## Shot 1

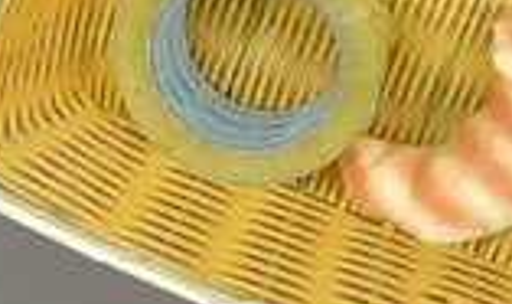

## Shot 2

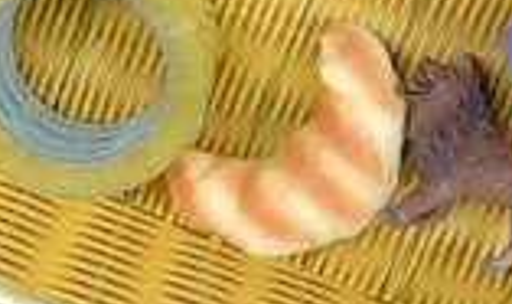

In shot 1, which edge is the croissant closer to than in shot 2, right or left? Right
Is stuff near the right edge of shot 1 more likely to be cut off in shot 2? No
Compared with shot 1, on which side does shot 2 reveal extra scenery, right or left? Right
